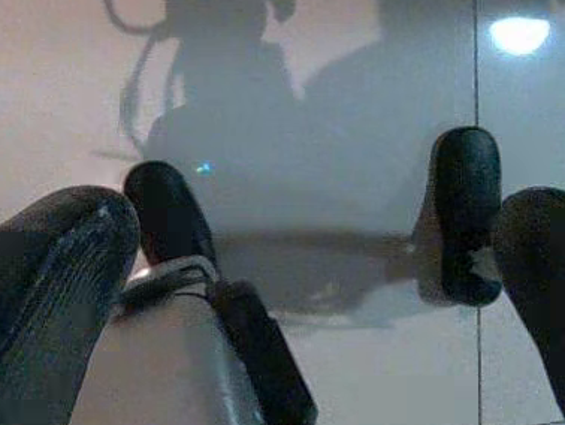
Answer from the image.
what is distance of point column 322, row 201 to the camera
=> around 63.6 cm
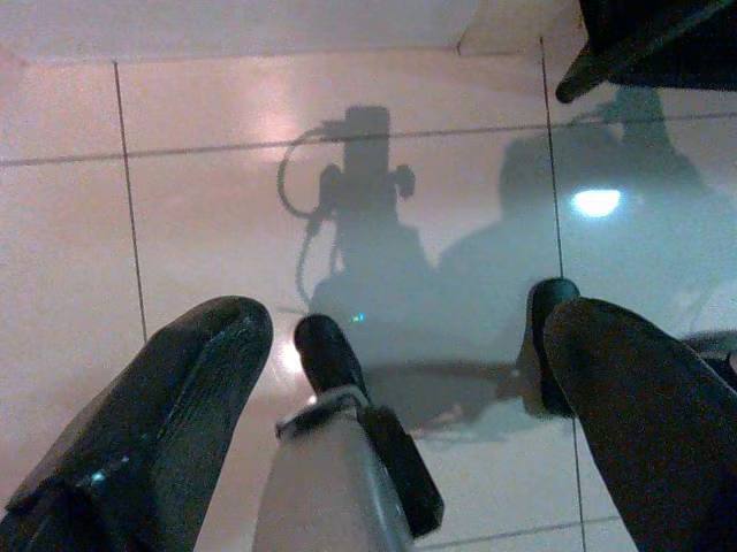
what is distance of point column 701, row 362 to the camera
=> around 7.1 cm
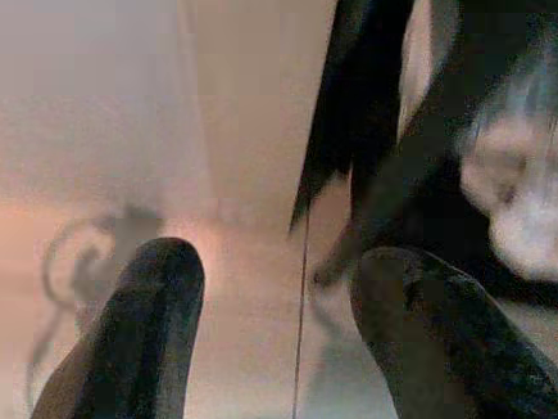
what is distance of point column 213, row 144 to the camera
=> around 50.6 cm
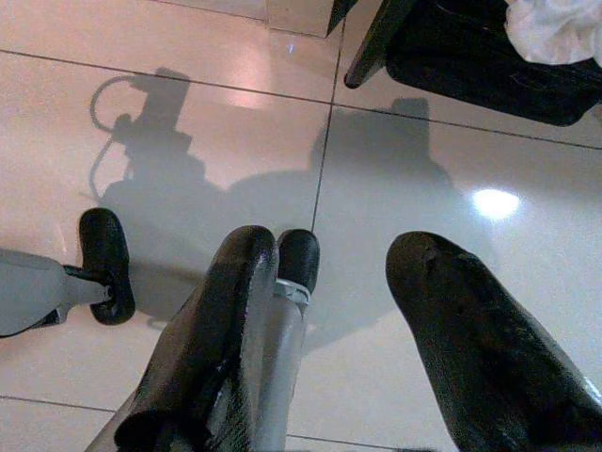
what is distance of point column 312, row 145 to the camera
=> around 61.3 cm
